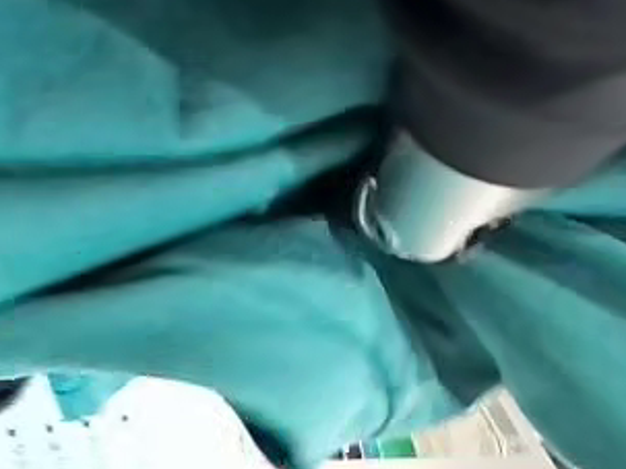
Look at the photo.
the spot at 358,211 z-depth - 3.9 inches
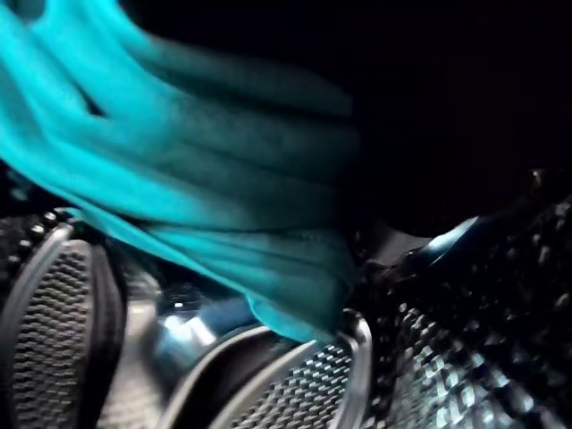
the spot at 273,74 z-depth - 2.1 inches
